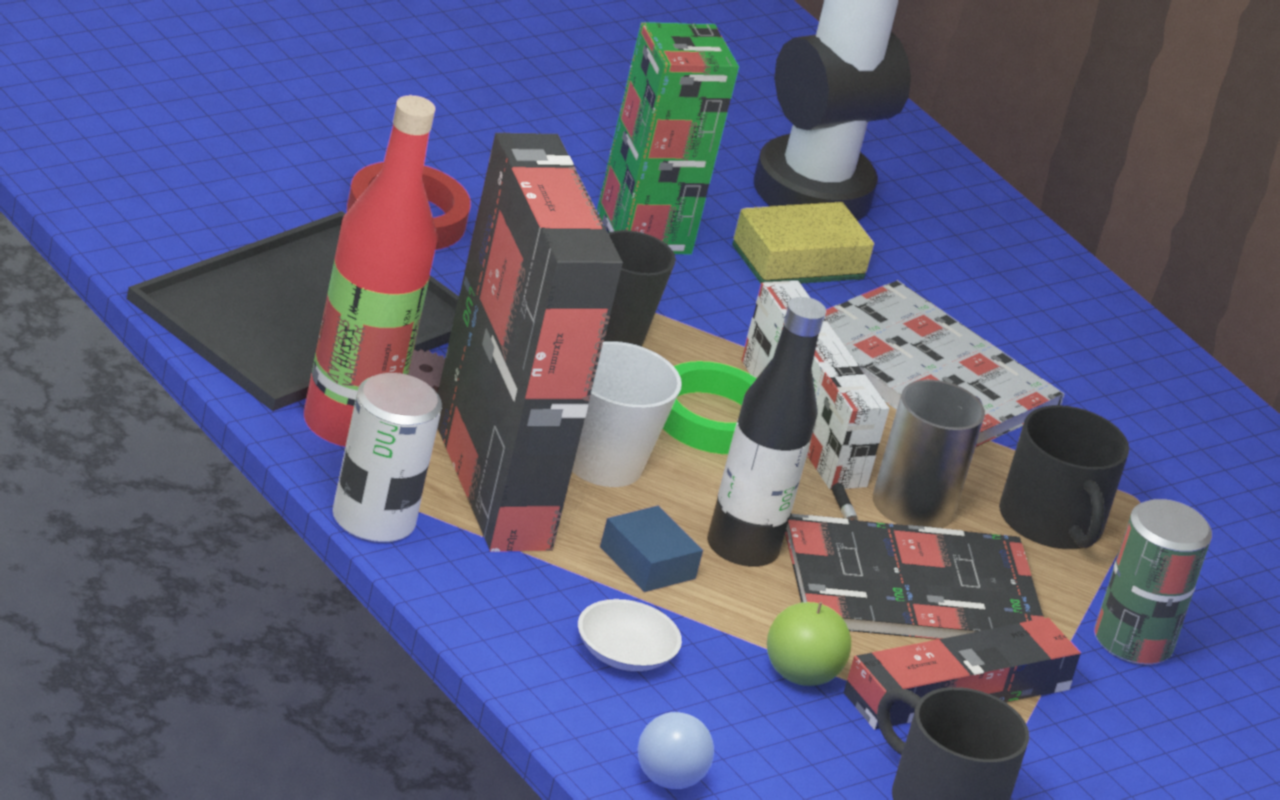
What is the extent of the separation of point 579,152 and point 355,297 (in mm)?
572

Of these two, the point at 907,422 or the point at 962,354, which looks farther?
the point at 962,354

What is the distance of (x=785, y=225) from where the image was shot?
13.652 feet

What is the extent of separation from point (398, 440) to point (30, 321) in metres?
1.691

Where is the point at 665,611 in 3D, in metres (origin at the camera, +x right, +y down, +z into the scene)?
(0.020, 0.166, 3.721)

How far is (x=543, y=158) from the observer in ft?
12.158

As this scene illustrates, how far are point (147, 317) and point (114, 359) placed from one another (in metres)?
1.346

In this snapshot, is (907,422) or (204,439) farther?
(204,439)

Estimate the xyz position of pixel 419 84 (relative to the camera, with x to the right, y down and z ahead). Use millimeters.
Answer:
(-200, -286, 4310)

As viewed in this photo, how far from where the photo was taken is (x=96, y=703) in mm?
4743

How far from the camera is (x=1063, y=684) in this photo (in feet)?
12.258

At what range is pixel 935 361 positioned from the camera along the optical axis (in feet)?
13.356

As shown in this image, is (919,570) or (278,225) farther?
(278,225)

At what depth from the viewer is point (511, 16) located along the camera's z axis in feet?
14.590

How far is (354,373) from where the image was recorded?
3777 millimetres

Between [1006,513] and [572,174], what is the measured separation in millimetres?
498

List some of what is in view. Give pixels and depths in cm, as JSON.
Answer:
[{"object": "sponge", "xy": [802, 243], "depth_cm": 414.2}, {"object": "bowl", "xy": [629, 634], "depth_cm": 368.0}]

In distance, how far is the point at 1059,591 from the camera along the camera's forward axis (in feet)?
12.645
